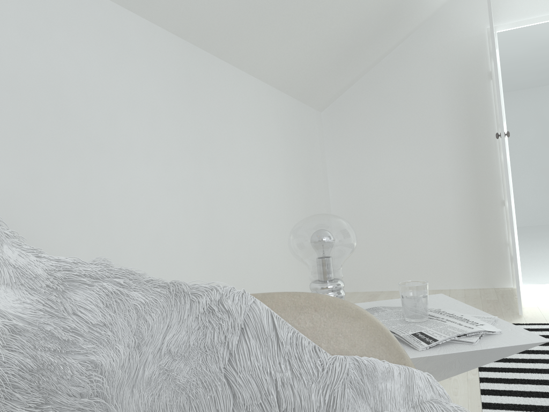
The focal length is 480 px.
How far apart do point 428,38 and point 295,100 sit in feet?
4.25

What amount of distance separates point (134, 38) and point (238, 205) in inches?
39.8

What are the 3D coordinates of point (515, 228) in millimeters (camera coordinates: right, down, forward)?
(1884, 178, 3718)

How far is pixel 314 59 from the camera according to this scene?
322 cm

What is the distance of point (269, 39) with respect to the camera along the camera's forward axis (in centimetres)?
263

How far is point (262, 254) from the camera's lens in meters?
2.76

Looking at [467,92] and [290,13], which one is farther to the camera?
[467,92]

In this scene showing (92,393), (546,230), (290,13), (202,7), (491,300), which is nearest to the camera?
(92,393)

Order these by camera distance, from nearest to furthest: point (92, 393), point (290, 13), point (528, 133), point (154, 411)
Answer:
point (92, 393) < point (154, 411) < point (290, 13) < point (528, 133)

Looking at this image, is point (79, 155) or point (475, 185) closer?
point (79, 155)

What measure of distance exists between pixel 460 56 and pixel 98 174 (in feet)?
10.7

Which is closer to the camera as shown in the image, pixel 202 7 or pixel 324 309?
pixel 324 309

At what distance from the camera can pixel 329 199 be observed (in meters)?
4.26

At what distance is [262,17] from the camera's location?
2.40 metres

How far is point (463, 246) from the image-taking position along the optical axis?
388 centimetres

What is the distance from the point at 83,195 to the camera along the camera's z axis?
1.50 m

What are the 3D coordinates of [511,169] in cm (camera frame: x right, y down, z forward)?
(438, -68, 877)

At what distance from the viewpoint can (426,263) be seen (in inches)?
157

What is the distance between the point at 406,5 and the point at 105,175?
2680 millimetres

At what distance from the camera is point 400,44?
4.00m

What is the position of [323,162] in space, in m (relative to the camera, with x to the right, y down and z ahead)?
(0.43, -0.38, 4.18)

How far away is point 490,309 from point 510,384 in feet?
4.31

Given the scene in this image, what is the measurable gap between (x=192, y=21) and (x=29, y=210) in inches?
46.3
